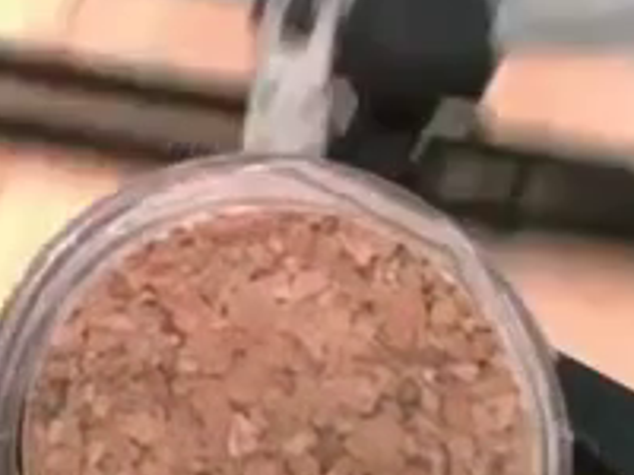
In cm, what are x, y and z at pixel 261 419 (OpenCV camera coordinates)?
(-0.4, 1.2, 6.7)

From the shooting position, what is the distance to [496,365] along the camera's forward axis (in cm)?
7.0

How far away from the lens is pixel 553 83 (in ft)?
2.497

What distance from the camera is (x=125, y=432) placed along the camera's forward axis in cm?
6.6

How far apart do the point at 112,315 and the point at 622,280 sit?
24.86 inches

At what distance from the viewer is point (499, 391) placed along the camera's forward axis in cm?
6.9

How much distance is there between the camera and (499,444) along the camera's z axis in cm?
6.9

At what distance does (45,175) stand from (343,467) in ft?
1.962

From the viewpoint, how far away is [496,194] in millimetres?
674

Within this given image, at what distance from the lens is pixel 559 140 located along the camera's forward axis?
0.714m

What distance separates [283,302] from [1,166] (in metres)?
0.600

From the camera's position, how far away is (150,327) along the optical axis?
6.8cm

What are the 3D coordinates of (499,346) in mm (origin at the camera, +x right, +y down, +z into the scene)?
(11, 7, 70)

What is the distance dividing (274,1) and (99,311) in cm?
70.6

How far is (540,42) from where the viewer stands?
78.8 centimetres

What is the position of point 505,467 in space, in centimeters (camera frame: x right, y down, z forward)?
(1.1, 1.4, 6.9)
